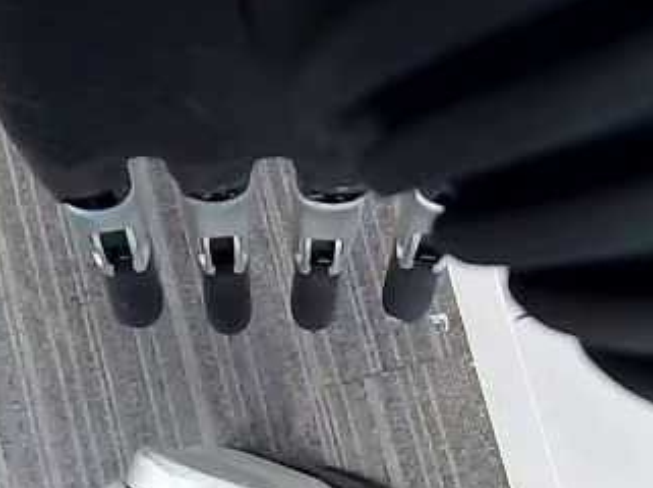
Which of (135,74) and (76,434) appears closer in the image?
(135,74)

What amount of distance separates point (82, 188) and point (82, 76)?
0.039 meters

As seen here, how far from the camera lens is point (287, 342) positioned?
607 millimetres

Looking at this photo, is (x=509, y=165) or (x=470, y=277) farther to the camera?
(x=470, y=277)

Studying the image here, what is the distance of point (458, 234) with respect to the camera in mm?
87

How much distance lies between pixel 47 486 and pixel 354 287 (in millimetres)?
357

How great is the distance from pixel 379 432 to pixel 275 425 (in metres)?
0.102

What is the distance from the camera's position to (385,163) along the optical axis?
8.4 centimetres

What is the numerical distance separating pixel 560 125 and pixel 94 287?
1.960 feet

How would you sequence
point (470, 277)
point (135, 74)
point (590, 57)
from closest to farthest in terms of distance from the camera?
point (590, 57)
point (135, 74)
point (470, 277)

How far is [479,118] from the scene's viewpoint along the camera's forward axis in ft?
0.234

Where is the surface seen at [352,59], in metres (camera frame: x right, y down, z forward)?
(0.003, -0.020, 0.073)

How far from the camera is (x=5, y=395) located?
1.862 feet

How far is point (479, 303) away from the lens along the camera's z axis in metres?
0.558

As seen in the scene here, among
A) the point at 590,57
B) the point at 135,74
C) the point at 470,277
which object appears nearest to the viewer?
the point at 590,57

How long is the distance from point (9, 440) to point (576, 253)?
0.615 m

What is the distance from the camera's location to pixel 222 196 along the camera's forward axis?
0.146m

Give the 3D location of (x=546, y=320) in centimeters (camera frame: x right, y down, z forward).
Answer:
(3.2, 1.1, 9.1)

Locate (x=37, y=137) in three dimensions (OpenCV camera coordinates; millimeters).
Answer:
(-44, -16, 94)

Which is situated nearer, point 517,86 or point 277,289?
point 517,86

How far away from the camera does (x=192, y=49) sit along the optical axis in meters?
0.078

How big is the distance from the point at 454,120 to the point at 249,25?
0.085 feet

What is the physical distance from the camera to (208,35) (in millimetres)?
76
